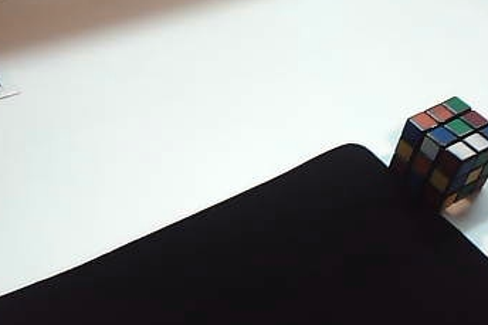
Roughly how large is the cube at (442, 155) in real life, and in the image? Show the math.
Actual size ≈ 8.4 cm
Endpoints: (411, 197), (476, 112)
Size in pixels = √((476 − 411)² + (197 − 112)²) = 107 px
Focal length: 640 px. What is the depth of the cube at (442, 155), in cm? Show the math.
Depth = focal length × actual size ÷ size in pixels = 640 × 8.4 ÷ 107 = 50.2 cm
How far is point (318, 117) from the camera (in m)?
0.585
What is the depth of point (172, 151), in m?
0.536
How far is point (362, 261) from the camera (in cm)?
47.4
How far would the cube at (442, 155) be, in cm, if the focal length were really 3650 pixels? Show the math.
Depth = focal length × actual size ÷ size in pixels = 3650 × 8.4 ÷ 107 = 286.5 cm
